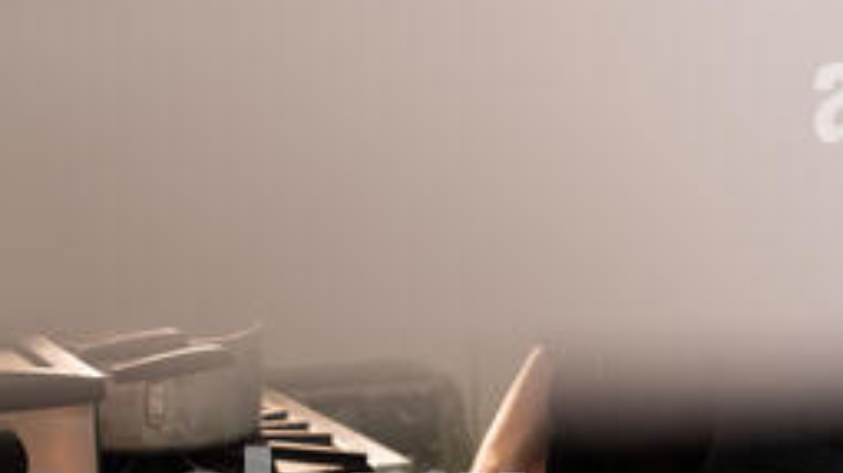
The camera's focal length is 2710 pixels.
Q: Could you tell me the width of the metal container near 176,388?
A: 0.20 m
